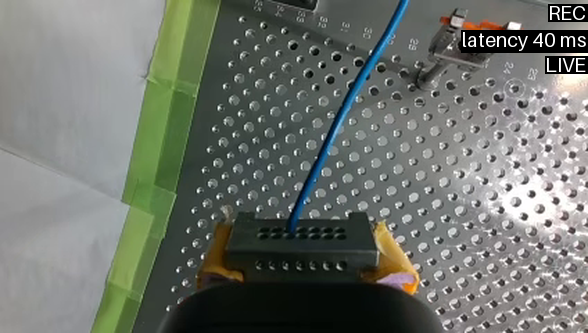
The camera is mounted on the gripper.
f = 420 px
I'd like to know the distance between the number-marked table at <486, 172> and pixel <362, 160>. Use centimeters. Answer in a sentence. They're about 10.4 centimetres apart.
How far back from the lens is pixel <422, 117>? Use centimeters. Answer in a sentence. The camera is 36.0 centimetres from pixel <422, 117>.
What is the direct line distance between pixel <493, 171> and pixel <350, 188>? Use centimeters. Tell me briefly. Roughly 12.1 centimetres.
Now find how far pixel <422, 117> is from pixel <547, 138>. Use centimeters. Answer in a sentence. I'd say 10.2 centimetres.
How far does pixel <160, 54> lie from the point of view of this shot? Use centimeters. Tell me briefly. Somewhere near 38.8 centimetres.
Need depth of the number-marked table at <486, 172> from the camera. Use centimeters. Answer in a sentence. It's 35.7 centimetres away.
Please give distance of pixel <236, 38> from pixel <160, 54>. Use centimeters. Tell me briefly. About 7.4 centimetres, straight-line.
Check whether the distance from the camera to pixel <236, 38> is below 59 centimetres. Yes.
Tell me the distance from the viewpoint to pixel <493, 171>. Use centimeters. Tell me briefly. Roughly 35.6 centimetres from the viewpoint.
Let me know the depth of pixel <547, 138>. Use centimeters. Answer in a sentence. I'd say 34.8 centimetres.
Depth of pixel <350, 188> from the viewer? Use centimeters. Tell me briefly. 37.4 centimetres.
